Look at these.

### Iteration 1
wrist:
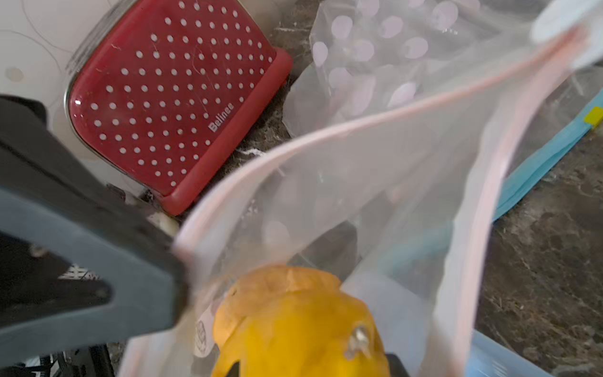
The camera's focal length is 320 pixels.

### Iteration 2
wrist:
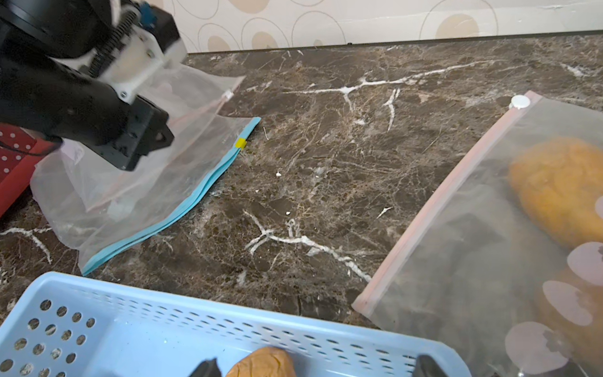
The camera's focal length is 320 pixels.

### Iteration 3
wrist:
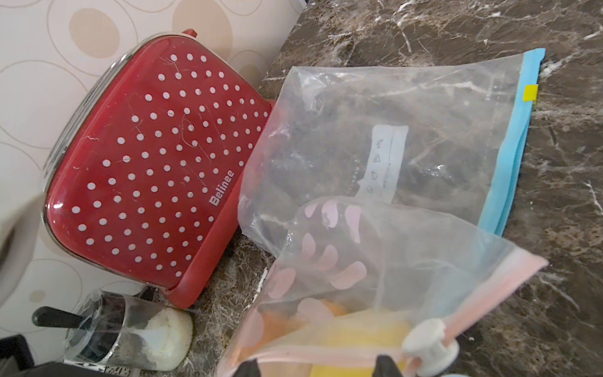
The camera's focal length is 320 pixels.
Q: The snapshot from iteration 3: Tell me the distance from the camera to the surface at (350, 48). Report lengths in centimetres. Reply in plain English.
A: That's 45.0 cm.
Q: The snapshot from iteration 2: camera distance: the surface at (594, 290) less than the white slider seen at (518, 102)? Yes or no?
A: Yes
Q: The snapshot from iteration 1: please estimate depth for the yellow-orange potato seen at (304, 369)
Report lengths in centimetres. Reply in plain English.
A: About 7.1 cm from the camera.
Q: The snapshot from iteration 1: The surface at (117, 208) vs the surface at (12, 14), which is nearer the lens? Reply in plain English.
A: The nearer one is the surface at (117, 208).
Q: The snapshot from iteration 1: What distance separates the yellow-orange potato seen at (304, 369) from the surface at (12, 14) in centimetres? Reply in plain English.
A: 57.9 cm or so.
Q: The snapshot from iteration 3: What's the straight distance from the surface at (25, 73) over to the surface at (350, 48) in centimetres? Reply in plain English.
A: Estimated: 41.5 cm.
